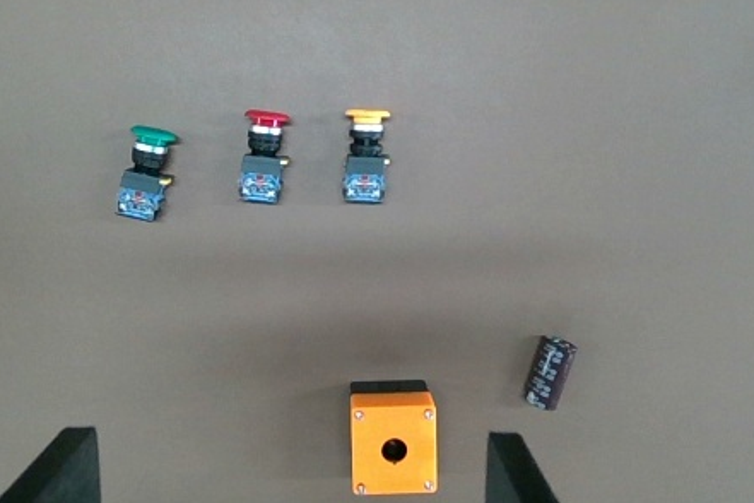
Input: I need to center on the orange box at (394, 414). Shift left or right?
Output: Right.
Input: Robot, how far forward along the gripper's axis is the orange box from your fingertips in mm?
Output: 378 mm.
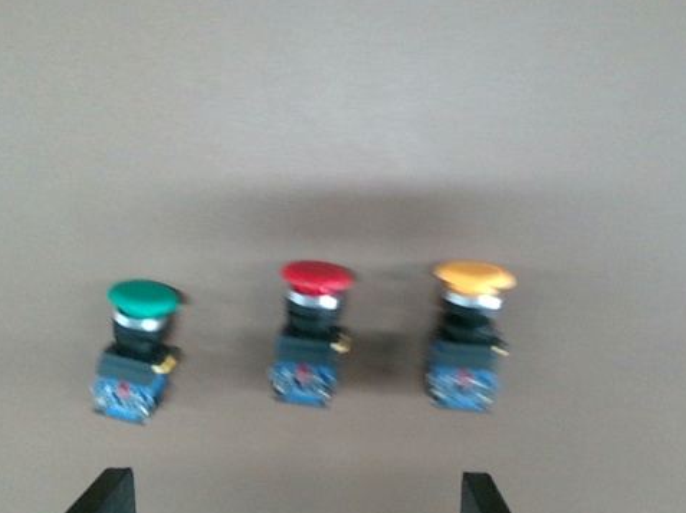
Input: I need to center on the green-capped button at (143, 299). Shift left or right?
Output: Left.
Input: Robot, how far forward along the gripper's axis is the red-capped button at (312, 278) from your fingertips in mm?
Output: 143 mm.
